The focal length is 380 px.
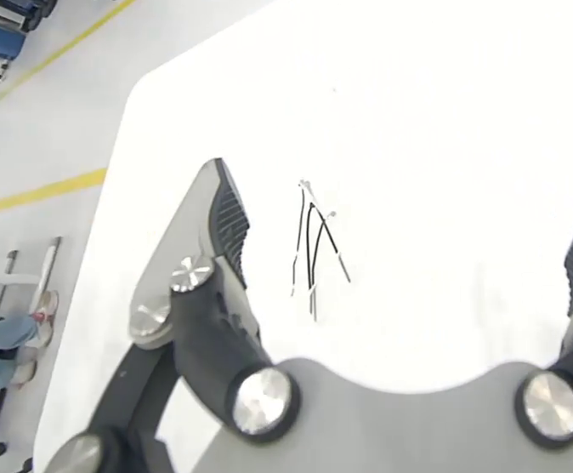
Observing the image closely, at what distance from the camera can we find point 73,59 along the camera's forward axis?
3652 millimetres

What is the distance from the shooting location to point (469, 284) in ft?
0.85

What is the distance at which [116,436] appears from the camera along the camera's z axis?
9.0 cm

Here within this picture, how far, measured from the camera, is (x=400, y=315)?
0.30 metres

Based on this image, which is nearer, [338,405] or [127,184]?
[338,405]

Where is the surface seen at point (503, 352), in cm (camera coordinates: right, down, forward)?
(13.8, 7.7, 24.0)

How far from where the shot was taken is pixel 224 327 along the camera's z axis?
0.09 metres

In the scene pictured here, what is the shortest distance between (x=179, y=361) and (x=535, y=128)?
0.25 metres

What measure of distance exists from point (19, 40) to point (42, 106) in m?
1.41

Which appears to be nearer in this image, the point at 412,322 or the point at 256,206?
the point at 412,322

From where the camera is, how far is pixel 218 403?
0.259ft

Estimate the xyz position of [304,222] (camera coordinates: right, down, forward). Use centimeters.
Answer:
(2.0, -1.5, 39.5)

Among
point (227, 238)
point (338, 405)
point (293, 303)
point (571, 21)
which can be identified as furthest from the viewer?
point (293, 303)

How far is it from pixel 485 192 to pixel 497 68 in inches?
4.00

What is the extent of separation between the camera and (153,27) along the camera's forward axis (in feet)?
8.82

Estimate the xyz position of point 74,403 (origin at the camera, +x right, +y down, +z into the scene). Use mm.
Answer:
(-244, 192, 666)

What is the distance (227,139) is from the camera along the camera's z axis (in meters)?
0.53

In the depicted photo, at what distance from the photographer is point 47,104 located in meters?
3.78

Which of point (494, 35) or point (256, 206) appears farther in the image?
point (256, 206)

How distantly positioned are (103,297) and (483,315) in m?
0.56

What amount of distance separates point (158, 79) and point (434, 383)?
67.8 centimetres

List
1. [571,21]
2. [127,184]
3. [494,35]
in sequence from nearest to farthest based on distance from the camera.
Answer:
[571,21], [494,35], [127,184]

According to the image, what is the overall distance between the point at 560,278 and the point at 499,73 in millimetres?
158
